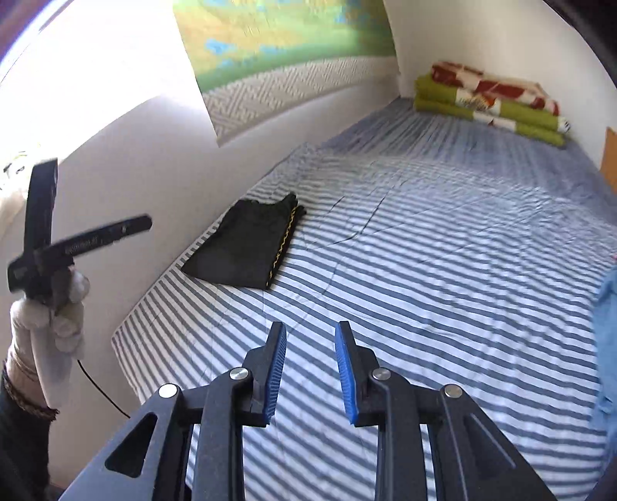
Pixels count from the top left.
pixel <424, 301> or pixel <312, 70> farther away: pixel <312, 70>
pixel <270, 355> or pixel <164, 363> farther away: pixel <164, 363>
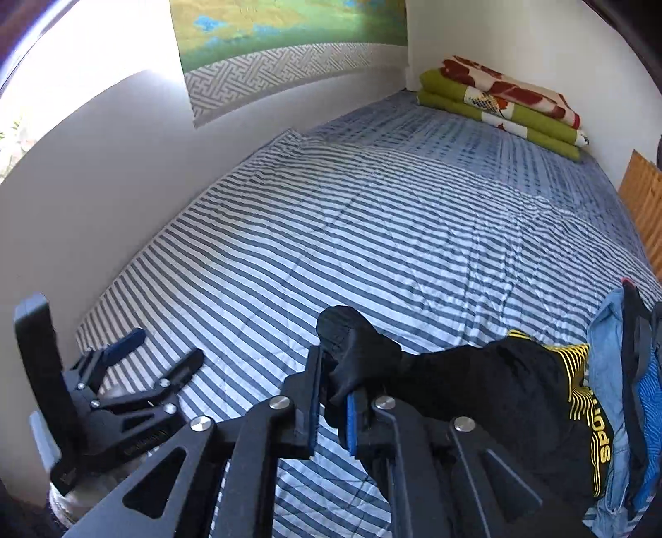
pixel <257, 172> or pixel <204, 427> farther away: pixel <257, 172>
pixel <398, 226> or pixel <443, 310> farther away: pixel <398, 226>
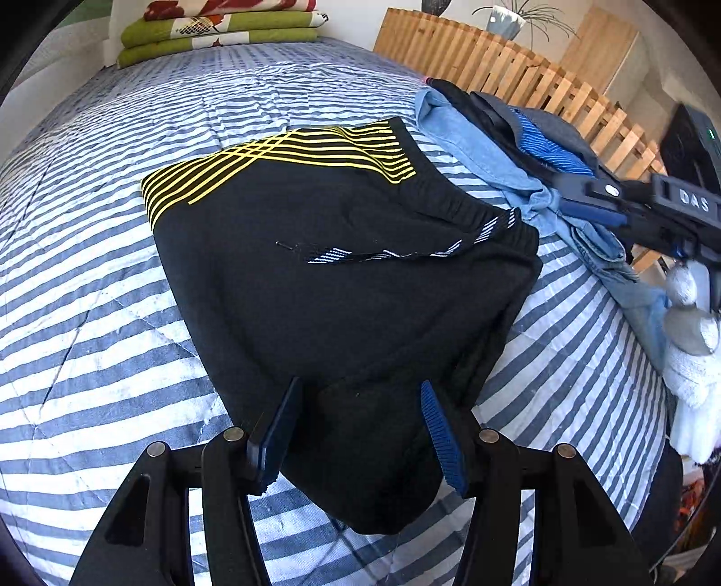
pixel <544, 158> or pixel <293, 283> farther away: pixel <544, 158>
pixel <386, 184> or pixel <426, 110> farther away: pixel <426, 110>
